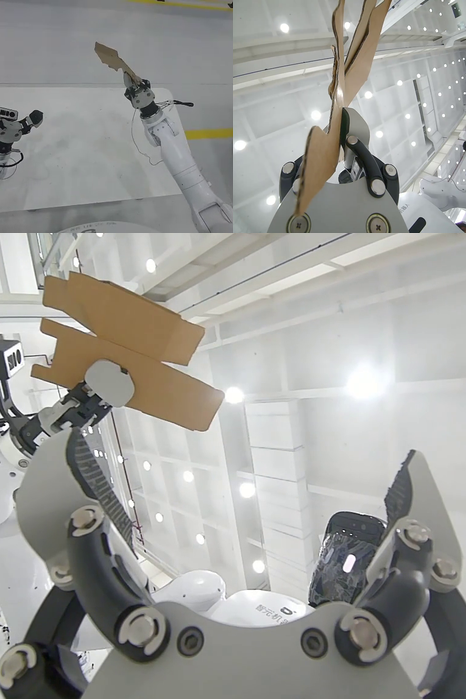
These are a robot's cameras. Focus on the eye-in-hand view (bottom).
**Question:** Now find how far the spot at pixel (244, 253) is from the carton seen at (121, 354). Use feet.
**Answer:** 19.6 ft

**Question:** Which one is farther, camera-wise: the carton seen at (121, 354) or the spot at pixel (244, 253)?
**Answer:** the spot at pixel (244, 253)

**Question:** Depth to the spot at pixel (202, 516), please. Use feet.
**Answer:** 24.3 ft

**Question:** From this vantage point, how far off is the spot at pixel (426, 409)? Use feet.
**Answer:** 13.8 ft

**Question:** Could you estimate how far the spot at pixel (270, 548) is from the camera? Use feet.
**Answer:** 21.5 ft

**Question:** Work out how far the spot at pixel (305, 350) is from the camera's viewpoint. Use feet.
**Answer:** 17.3 ft

